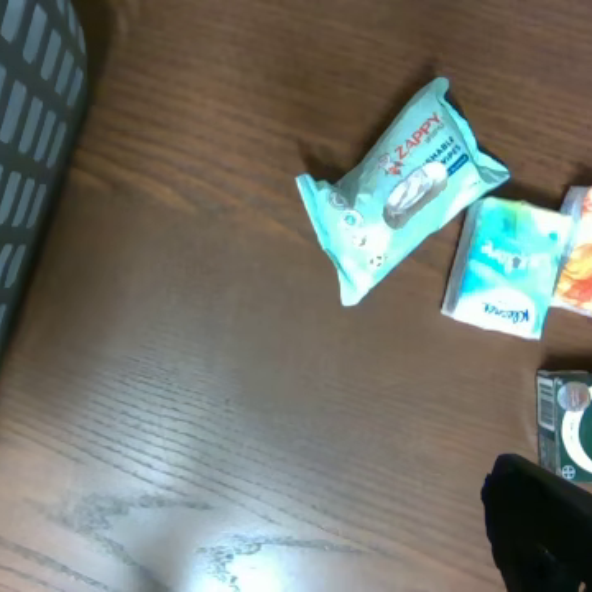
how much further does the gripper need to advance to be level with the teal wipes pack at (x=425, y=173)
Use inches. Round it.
Approximately 9 inches

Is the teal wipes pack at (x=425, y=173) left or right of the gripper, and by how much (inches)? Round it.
Right: 4 inches

